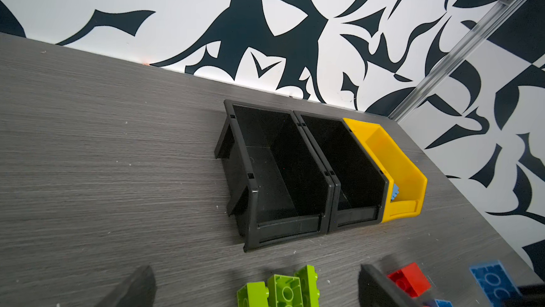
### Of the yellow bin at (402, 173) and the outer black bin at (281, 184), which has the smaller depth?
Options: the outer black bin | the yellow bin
the outer black bin

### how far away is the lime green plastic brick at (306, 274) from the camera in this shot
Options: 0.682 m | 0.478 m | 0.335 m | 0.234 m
0.234 m

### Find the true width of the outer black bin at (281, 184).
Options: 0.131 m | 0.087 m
0.131 m

